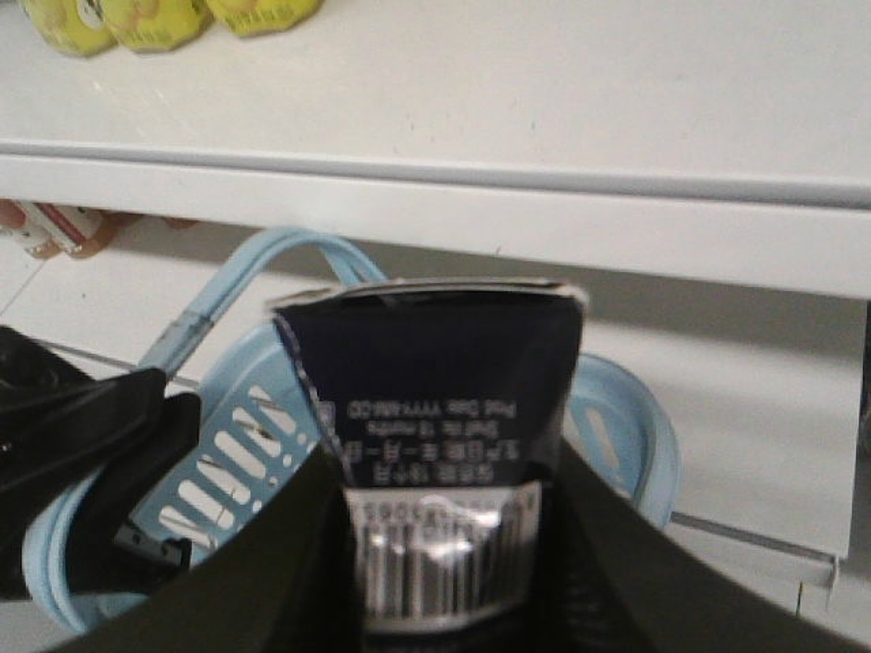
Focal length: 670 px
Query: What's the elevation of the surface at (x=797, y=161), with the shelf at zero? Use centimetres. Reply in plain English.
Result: It's 0.0 centimetres up.
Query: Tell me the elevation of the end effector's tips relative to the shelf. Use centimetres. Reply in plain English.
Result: The drop is 6.0 centimetres.
